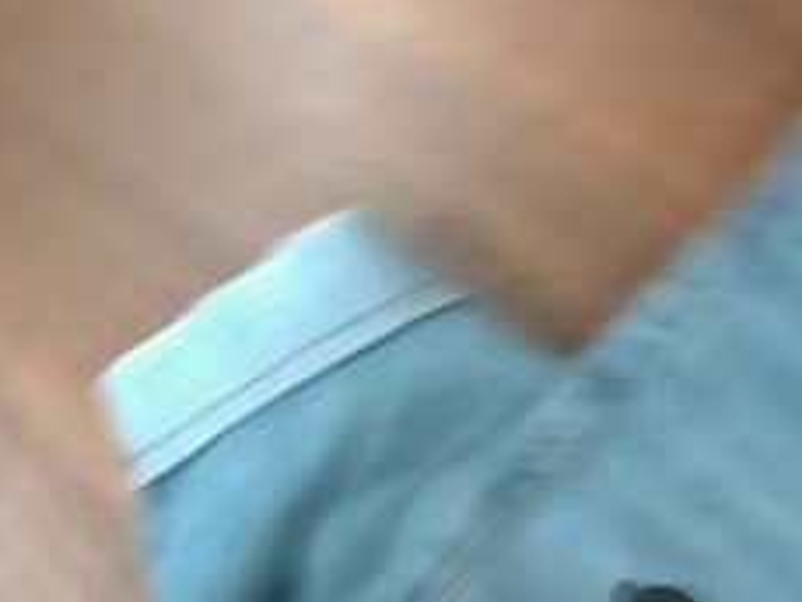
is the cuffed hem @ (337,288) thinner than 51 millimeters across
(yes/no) yes
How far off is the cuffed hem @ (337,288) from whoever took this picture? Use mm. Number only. 285
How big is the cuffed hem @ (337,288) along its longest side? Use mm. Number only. 89
